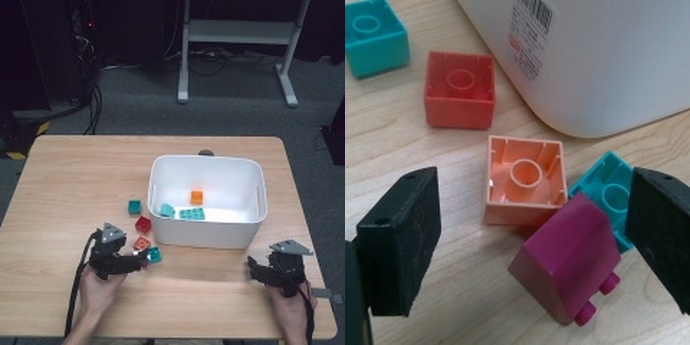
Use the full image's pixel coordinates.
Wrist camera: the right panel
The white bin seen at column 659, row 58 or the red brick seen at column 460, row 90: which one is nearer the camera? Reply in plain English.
It looks like the white bin is nearer.

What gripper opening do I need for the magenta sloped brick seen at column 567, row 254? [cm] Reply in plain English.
The magenta sloped brick seen at column 567, row 254: about 3.9 centimeters.

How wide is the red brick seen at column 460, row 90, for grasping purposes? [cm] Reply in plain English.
The red brick seen at column 460, row 90: about 3.1 centimeters.

